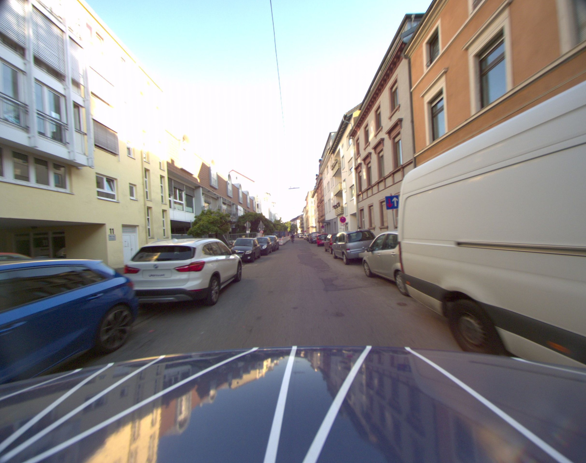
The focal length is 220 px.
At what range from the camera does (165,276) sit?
439cm

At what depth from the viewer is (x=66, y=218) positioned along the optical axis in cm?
1038

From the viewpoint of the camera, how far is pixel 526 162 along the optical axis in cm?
181

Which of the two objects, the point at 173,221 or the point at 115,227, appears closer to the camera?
the point at 115,227

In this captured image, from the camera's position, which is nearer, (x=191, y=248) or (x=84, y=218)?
(x=191, y=248)

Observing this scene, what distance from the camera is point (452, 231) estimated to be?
2603 millimetres

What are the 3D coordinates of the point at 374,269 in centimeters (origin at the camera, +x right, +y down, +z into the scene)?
(248, 116, 662)

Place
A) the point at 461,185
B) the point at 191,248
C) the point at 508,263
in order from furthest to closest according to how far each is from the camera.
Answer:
the point at 191,248 → the point at 461,185 → the point at 508,263

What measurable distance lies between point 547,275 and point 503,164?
40.0 inches

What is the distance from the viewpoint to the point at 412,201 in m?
3.45

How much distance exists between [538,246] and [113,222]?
16817 mm

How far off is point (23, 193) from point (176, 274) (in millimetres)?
9679

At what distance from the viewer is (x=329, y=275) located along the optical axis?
28.6 feet

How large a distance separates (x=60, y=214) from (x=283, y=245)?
84.3 ft

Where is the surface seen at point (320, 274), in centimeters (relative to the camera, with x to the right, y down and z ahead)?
(116, 178, 907)

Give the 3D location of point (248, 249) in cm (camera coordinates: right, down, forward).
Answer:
(-270, 109, 1341)

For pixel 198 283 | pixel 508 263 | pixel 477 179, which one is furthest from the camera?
pixel 198 283

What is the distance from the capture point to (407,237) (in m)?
3.55

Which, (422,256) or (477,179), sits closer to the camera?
(477,179)

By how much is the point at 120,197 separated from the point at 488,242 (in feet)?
56.2

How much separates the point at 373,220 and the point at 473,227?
15.6 m

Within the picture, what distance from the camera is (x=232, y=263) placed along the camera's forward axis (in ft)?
23.6

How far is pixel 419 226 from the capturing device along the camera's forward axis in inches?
129
